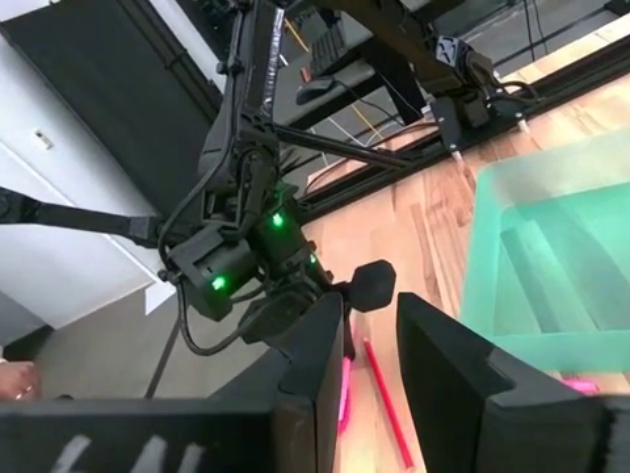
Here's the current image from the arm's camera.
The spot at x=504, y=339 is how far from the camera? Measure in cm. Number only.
35.7

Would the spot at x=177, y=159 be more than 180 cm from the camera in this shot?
yep

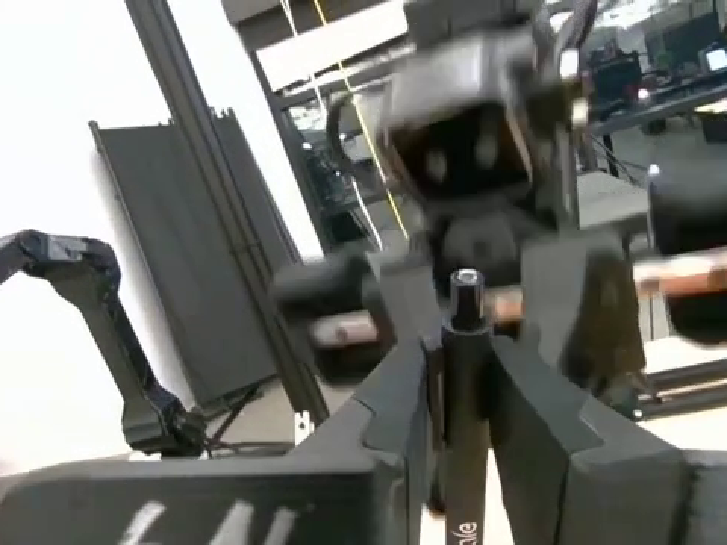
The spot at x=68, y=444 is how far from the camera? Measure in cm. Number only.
329.5

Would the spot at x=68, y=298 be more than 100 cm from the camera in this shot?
nope

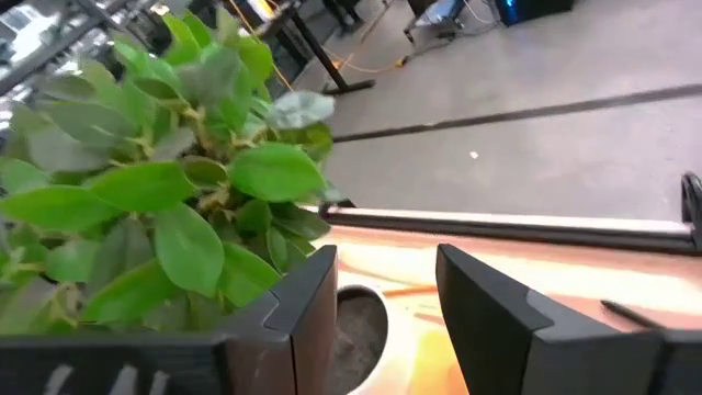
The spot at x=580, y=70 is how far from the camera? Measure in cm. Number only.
195.7

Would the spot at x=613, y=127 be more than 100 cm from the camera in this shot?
yep

